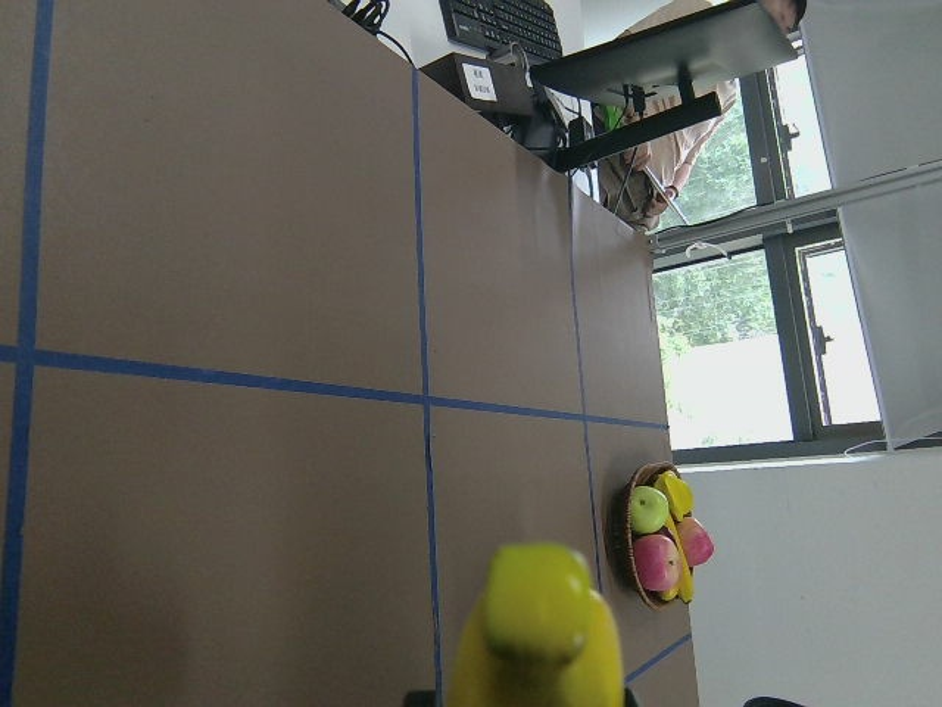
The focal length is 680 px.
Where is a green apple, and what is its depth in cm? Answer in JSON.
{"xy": [649, 508], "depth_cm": 109.3}
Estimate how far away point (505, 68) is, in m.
1.095
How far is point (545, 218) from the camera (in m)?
1.049
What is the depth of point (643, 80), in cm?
111.0
